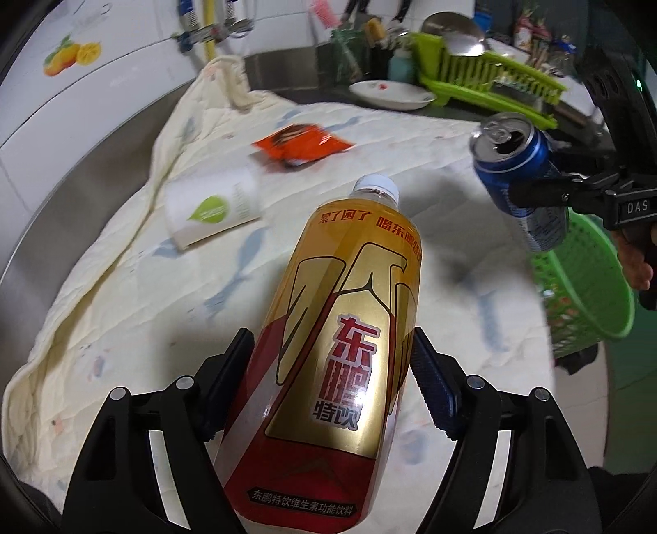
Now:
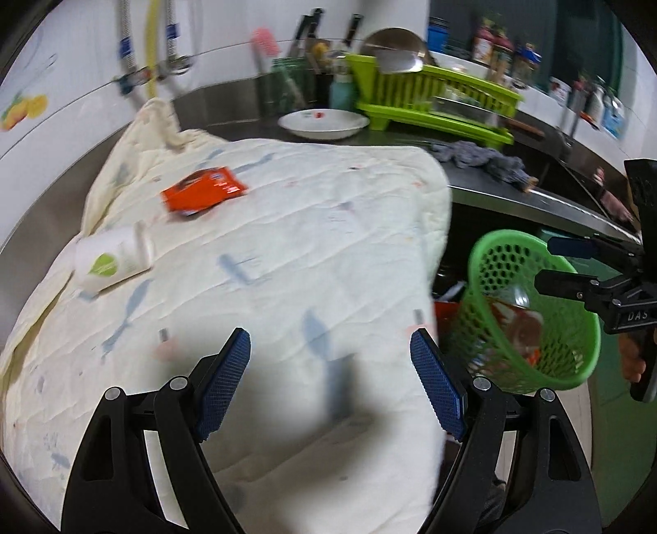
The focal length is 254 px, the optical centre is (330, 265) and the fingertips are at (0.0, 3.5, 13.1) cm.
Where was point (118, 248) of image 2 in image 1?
[231, 190]
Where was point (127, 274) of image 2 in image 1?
[234, 222]
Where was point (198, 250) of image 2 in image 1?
[316, 199]
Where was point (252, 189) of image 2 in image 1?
[354, 146]
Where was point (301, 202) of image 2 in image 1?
[408, 161]
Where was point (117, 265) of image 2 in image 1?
[226, 211]
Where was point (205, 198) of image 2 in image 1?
[313, 149]
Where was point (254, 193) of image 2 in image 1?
[357, 150]
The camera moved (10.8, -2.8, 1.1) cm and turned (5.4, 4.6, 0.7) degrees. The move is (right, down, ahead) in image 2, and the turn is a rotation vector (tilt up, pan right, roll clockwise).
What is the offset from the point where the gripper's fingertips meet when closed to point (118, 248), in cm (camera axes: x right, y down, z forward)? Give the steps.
Same point in image 1: (231, 190)
Lens distortion: too large to triangulate
Depth ≈ 18.2 cm
Right of the camera ≈ -20.8 cm
Down from the camera ≈ -1.7 cm
Offset = (right, down, depth) − fingertips = (-20.8, -1.7, 18.2) − (0.0, 3.5, 13.1) = (-20.8, -5.2, 5.1) cm
Between the fingers? no
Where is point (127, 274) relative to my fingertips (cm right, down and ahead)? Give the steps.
Same point in image 1: (234, 222)
Lens distortion: too large to triangulate
Depth ≈ 19.9 cm
Right of the camera ≈ -21.0 cm
Down from the camera ≈ 0.9 cm
Offset = (right, down, depth) − fingertips = (-21.0, 0.9, 19.9) − (0.0, 3.5, 13.1) = (-21.0, -2.6, 6.8) cm
Between the fingers? no
